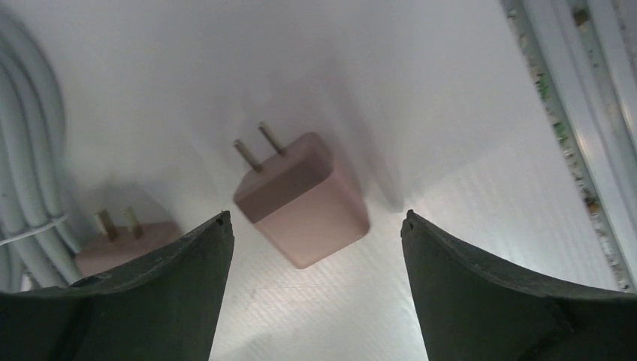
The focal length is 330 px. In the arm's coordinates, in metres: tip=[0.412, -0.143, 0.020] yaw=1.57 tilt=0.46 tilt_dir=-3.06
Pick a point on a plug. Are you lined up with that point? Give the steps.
Plug: pixel (297, 198)
Spot straight below the gripper: (317, 217)
Offset right in the picture ~ -0.007 m
Offset up in the picture ~ 0.018 m
Picture right, in the arm's axes = (cos(yaw), sin(yaw)) = (cos(1.57), sin(1.57)) = (0.001, 1.000)
Picture up, in the arm's axes = (-sin(yaw), cos(yaw)) = (-1.000, 0.001)
Move = offset right * picture right + offset up * picture up = -0.007 * (0.001, 1.000) + 0.018 * (-1.000, 0.001) = (-0.018, -0.007) m
Target = tip + move = (0.412, -0.143) + (-0.018, -0.007) = (0.394, -0.150) m
Distance to move = sqrt((-0.018)**2 + (-0.007)**2) = 0.019 m
Lined up (within 0.02 m)? 0.019 < 0.02, so yes
